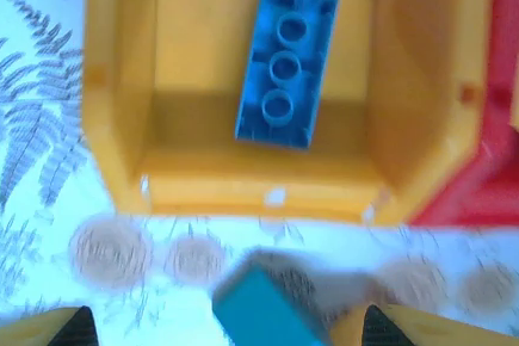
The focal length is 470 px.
1. If one arm comes in from the left edge of the photo and another from the right, which arm is nearer to the red container located at (x=502, y=181), right or left?
right
2. If only the right half of the picture were blacked out, would the red container located at (x=502, y=181) be mostly blacked out too?
yes
